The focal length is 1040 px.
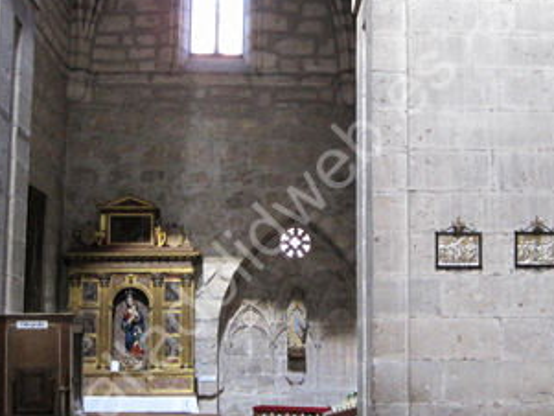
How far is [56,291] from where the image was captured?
15.1 meters

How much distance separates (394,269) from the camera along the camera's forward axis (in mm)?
8857

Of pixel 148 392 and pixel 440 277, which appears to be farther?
pixel 148 392

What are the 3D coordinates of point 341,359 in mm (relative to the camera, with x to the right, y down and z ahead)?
(961, 2258, 15523)

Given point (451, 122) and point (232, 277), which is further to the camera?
point (232, 277)

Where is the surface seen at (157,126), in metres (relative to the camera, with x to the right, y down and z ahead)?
(-1.80, -1.23, 15.82)

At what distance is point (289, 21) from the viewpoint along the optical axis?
16134mm

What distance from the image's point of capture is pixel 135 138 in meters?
15.8

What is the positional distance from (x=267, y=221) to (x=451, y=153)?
672cm

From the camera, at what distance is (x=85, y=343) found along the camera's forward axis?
48.8 feet

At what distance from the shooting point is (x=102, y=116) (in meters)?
15.9

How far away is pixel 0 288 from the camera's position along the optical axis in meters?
9.63

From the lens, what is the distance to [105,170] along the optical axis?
51.6 ft

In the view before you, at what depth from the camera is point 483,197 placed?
29.5 feet

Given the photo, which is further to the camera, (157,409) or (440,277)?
(157,409)

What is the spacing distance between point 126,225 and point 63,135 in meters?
1.67

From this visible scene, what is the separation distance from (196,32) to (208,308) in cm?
437

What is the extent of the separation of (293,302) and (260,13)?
4478 mm

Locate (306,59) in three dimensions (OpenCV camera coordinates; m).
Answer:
(0.45, -2.27, 15.97)

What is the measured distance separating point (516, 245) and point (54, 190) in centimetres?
808

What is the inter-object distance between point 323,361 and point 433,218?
695cm
